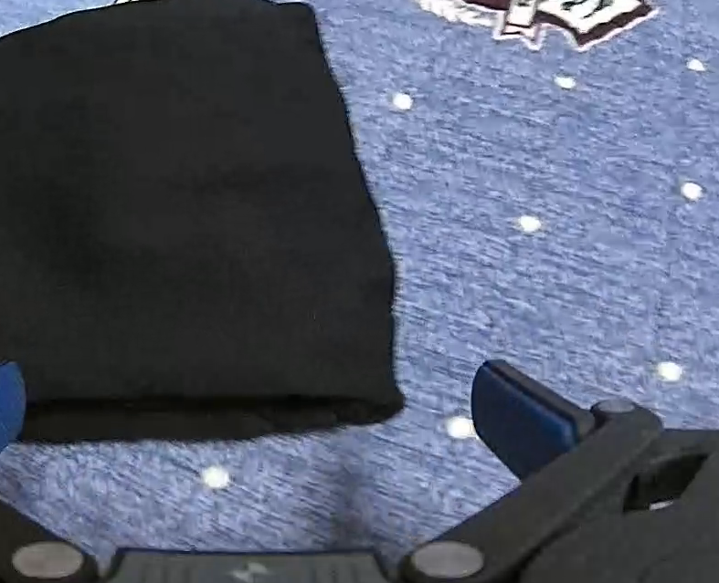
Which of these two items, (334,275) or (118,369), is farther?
(334,275)

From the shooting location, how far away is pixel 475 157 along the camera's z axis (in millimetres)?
301

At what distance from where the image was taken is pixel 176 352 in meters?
0.213

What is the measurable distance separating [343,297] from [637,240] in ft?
0.451

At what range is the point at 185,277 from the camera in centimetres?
23.1

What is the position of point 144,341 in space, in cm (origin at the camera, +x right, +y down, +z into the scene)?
(-6.9, 1.7, 21.5)

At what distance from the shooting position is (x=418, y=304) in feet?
0.868

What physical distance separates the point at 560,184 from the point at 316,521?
0.176 meters

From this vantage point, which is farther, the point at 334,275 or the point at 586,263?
the point at 586,263

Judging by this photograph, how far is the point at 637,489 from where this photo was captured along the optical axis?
0.086 metres

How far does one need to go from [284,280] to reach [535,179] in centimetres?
12.9

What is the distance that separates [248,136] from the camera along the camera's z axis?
26.3 cm

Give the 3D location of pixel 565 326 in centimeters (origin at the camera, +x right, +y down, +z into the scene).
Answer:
(8.1, 1.5, 26.2)

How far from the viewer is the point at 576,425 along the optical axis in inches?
3.90

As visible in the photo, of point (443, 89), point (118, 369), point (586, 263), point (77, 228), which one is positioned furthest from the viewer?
point (443, 89)

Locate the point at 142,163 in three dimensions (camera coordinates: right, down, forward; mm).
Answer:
(-84, -49, 252)

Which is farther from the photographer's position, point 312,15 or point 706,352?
point 312,15

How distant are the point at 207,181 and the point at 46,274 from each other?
0.232 feet

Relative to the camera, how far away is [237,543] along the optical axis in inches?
8.65

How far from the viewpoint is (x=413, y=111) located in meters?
0.312

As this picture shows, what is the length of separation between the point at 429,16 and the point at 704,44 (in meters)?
0.168

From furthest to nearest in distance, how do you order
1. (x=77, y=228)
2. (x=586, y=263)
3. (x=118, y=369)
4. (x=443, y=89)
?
(x=443, y=89), (x=586, y=263), (x=77, y=228), (x=118, y=369)

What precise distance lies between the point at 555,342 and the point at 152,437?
15.5 cm
